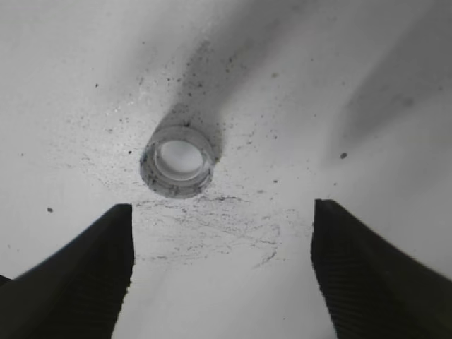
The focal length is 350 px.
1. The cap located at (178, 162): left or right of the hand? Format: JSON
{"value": "left"}
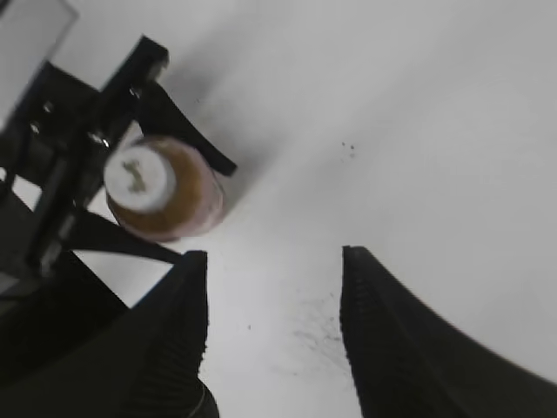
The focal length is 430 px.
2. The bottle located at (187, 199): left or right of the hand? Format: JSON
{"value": "left"}
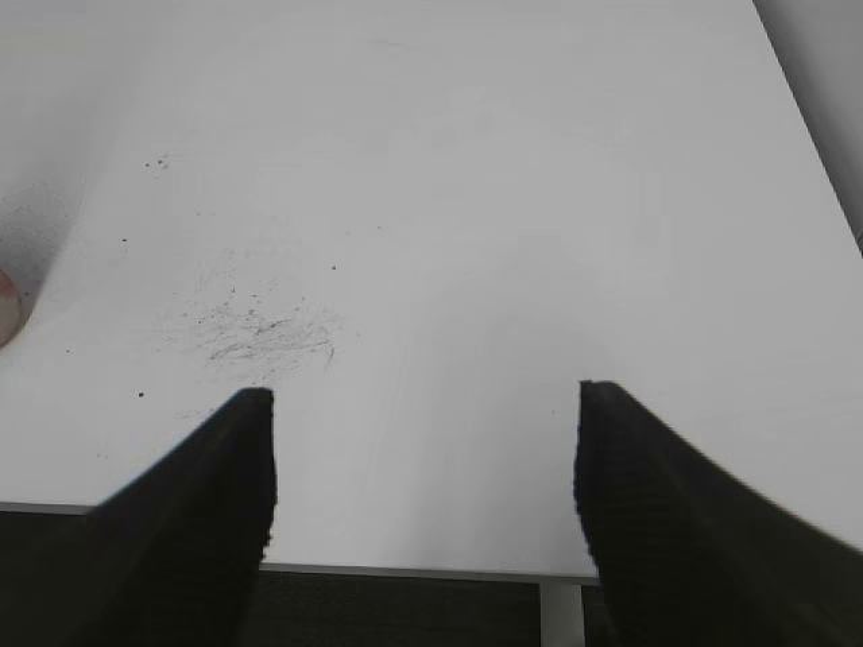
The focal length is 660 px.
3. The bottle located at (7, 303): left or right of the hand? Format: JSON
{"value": "left"}
